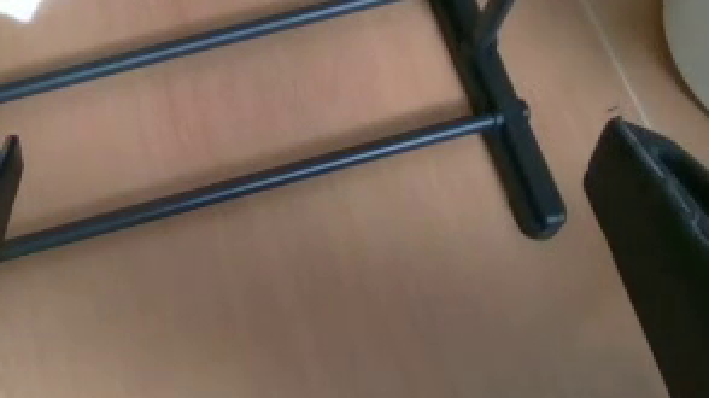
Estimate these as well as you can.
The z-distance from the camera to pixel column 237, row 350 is 729 mm.
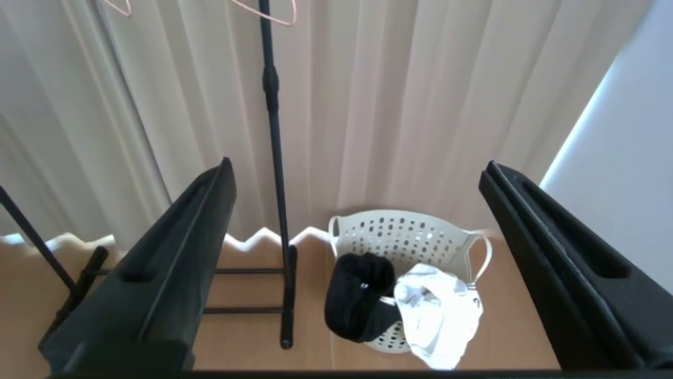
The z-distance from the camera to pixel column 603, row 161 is 1067 mm.
